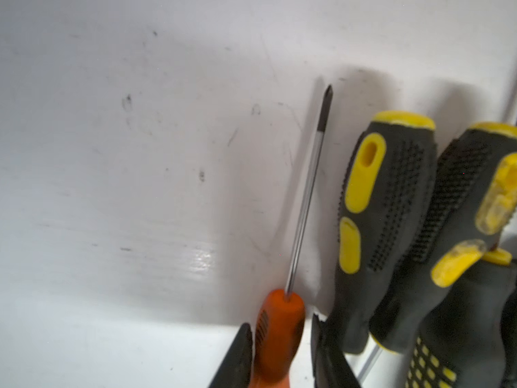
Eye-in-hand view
* **hand move to the orange-handled slim screwdriver at (301, 213):** 1 cm right; 4 cm up; 2 cm forward.
